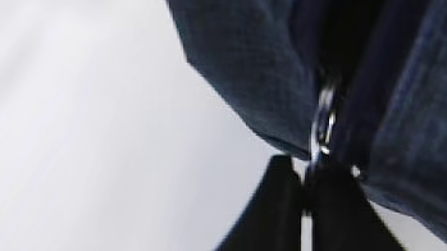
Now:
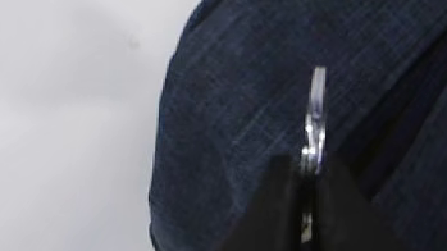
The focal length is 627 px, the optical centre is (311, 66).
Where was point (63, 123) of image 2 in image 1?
[128, 16]
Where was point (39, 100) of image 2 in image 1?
out of view
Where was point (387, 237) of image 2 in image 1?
on the gripper
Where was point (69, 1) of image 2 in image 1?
out of view
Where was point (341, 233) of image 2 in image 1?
on the gripper
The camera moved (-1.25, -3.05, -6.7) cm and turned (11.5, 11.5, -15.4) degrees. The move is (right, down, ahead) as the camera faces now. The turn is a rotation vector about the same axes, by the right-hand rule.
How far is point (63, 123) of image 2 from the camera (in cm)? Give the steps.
Same point in image 1: (128, 16)
Lens distortion: small
With the camera's turn undone = (128, 16) rotated by (-11.5, -11.5, 15.4) degrees = (-12, 74)
Disparity in x = -12 - 63 = -75 px
Pixels from centre = -12 - 311 = -323 px
Depth = (focal length · move right - pixels from centre · move ahead) / disparity = (627 · (-1.25) - (-323) · (-6.7)) / (-75) = (-783.75 - 2164.1) / (-75) = -2947.85 / (-75) = 39.3 cm
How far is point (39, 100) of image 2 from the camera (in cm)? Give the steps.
Same point in image 1: out of view, so can't triangulate
Estimated depth ≈ 39.7 cm
